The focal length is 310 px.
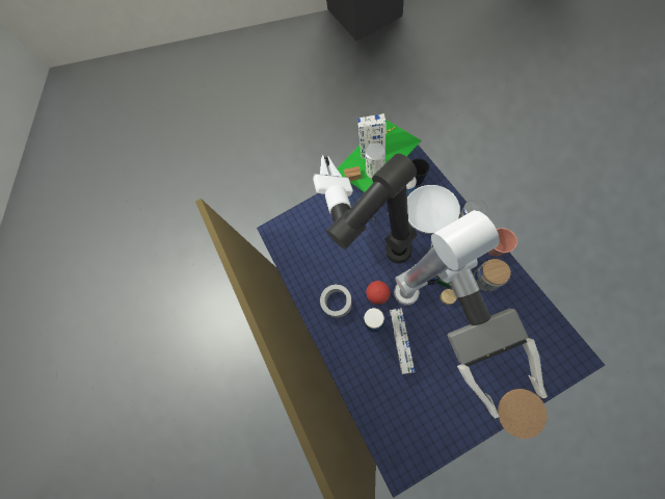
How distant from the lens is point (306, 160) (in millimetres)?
2075

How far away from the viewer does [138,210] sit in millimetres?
2131

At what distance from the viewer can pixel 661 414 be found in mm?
1367

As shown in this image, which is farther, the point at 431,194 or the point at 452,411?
the point at 431,194

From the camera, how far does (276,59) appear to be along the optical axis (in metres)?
2.43

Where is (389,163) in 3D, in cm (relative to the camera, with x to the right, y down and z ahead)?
(12.8, -19.4, 70.9)

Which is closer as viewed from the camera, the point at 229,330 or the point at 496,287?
the point at 496,287

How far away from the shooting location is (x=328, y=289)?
1.08m

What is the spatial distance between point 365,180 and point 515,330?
2.244 feet

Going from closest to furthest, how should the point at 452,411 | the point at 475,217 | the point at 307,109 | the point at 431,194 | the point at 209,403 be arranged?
1. the point at 475,217
2. the point at 452,411
3. the point at 431,194
4. the point at 209,403
5. the point at 307,109

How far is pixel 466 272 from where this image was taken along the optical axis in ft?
2.04

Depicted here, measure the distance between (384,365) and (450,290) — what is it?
327 mm

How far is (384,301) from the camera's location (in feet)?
3.42

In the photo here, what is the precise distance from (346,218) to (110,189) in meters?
2.20

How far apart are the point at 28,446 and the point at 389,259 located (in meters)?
2.20

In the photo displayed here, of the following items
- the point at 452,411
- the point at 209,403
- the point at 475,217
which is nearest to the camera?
the point at 475,217

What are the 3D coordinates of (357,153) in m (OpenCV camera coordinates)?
(0.094, -0.354, 1.154)

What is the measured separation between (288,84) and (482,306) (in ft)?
7.39

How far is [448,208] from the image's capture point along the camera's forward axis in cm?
114.3

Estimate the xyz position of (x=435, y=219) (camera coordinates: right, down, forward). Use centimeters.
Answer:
(38.1, -10.9, 115.3)

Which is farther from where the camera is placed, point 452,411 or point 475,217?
point 452,411

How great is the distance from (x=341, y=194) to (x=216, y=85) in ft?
7.05

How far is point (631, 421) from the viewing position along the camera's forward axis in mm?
1373
